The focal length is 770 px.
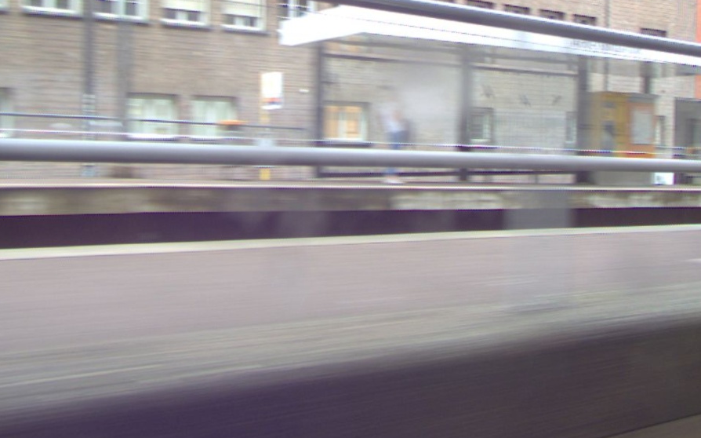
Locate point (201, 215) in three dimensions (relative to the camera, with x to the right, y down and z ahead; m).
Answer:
(-2.20, -0.05, 11.15)

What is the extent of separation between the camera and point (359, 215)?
42.1 ft

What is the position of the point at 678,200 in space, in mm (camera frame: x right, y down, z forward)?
(6806, -407, 16946)

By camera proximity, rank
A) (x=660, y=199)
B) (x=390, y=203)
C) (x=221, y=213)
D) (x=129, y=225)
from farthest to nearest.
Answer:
(x=660, y=199), (x=390, y=203), (x=221, y=213), (x=129, y=225)

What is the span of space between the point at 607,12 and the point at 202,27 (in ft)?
53.4

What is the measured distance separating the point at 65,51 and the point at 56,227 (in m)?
8.79

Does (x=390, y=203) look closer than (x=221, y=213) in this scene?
No

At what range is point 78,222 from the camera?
33.1 ft

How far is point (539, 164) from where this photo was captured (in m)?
2.57

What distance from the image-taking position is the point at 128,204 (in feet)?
31.9

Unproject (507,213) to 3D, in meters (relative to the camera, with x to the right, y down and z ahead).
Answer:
(2.89, -0.11, 14.87)

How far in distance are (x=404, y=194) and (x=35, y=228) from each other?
18.7 feet

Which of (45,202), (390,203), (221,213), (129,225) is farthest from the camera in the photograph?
(390,203)

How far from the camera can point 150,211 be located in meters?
10.6

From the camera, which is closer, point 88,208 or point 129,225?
point 88,208

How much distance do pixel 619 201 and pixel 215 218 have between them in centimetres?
844

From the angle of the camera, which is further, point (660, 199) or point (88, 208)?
point (660, 199)

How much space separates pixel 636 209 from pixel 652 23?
52.1ft

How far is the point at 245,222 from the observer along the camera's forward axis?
38.1 feet

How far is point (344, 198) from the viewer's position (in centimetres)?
1176

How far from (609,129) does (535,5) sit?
32.1 ft

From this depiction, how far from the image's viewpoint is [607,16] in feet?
94.2

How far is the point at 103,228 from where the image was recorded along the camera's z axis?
10342mm
